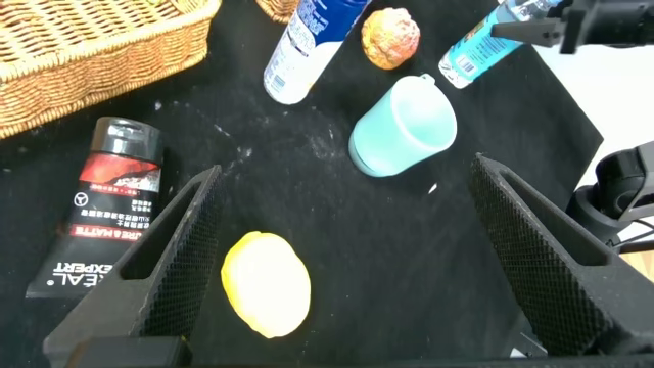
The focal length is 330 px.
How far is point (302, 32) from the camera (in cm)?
27.2
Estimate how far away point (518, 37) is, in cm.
39.3
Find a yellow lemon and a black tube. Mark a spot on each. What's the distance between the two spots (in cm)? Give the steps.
Yellow lemon: at (265, 283), depth: about 23.6 cm
Black tube: at (102, 204), depth: about 22.4 cm
Offset in the image plane: about 12.3 cm
Depth offset = 23.6 - 22.4 = 1.2 cm
Straight-line distance = sqrt(offset in the image plane^2 + depth offset^2) = sqrt(12.3^2 + 1.2^2) = 12.4 cm
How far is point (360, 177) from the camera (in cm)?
37.2
